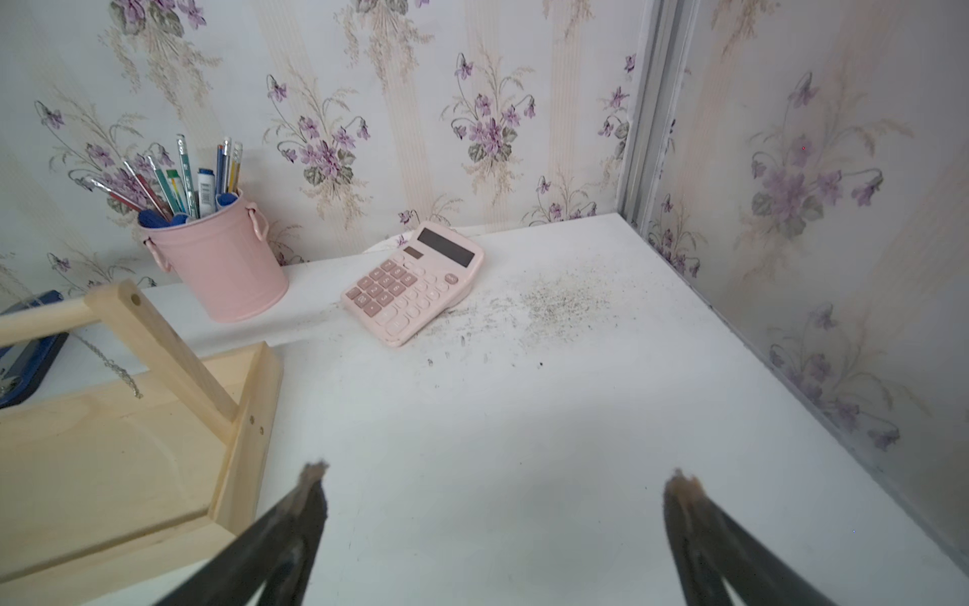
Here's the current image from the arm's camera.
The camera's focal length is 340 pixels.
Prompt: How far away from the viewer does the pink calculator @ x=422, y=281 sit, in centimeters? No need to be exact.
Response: approximately 39 centimeters

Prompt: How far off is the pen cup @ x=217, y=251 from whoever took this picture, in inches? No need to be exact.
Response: approximately 14 inches

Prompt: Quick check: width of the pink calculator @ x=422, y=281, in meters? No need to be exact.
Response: approximately 0.15 meters

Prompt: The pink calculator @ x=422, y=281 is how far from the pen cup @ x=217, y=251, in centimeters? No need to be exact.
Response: approximately 21 centimeters

